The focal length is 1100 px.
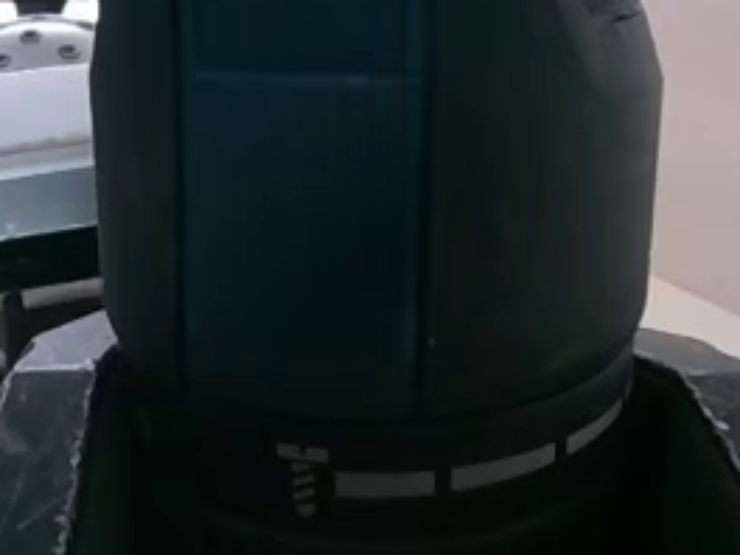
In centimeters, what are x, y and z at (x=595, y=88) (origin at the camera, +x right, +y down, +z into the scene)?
(1.4, -1.2, 6.7)

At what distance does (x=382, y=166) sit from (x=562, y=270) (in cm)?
1.4

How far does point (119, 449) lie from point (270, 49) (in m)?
0.03

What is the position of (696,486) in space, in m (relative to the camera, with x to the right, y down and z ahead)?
(0.022, 0.014, 0.075)

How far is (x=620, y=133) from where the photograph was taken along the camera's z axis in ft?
0.23

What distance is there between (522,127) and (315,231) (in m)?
0.01

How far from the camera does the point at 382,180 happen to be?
0.07m

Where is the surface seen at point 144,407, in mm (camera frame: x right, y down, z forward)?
(-16, 9, 77)

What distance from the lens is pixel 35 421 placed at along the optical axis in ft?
0.23

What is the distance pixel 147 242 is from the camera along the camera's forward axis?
0.234 feet

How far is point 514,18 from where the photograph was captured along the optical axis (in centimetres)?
6.4

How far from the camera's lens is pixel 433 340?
6.9 cm

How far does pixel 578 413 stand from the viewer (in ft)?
0.24

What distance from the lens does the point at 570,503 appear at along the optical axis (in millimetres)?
78

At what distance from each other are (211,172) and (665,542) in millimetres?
41

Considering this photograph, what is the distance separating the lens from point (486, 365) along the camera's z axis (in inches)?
2.75
